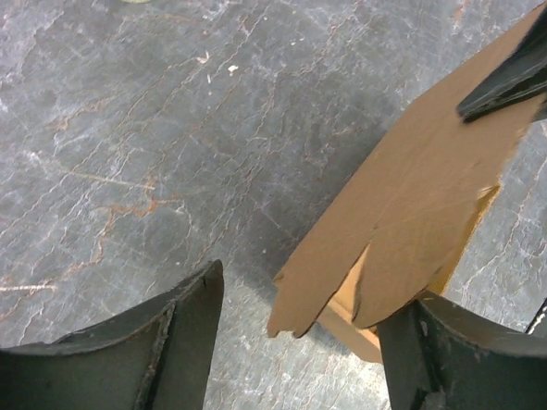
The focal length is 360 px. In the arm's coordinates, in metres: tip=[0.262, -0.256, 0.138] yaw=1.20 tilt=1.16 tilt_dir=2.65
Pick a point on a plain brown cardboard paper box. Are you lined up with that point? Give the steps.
Plain brown cardboard paper box: at (390, 240)
Spot straight below the gripper: (251, 295)
Gap right in the picture ~ 0.023 m
Gap up in the picture ~ 0.006 m
Picture right, in the arm's axes = (cos(yaw), sin(yaw)) = (cos(1.20), sin(1.20)) = (0.362, 0.932)
Picture up, in the arm's axes = (-sin(yaw), cos(yaw)) = (-0.932, 0.362)
Move = gap right * picture right + gap up * picture up = 0.023 * (0.362, 0.932) + 0.006 * (-0.932, 0.362) = (0.003, 0.024) m
New position = tip + move = (0.262, -0.256) + (0.003, 0.024) = (0.265, -0.232) m
Length of the move = sqrt(0.003**2 + 0.024**2) = 0.024 m
Lined up (within 0.02 m)? 0.024 >= 0.02, so no
